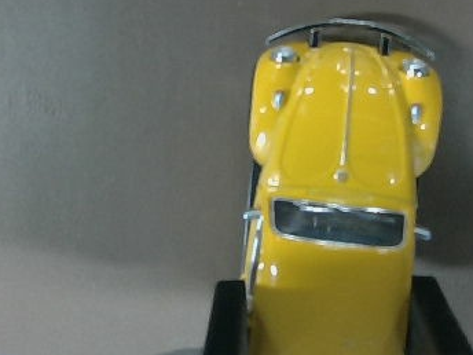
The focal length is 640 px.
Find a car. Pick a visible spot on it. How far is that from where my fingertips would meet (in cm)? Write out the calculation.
Where the fingertips would meet: at (323, 321), depth ≈ 16.0 cm
Car: at (345, 112), depth ≈ 14.9 cm
Ahead = object depth − fingertip depth = 14.9 − 16.0 = -1.1 cm
Right of the fingertips ≈ 0.4 cm
Down from the fingertips ≈ -5.3 cm
Total distance = √(ahead² + right² + down²) = √((-1.1)² + 0.4² + (-5.3)²) = 5.4 cm
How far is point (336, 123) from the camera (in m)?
0.15
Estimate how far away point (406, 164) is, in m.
0.15
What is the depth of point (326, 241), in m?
0.14
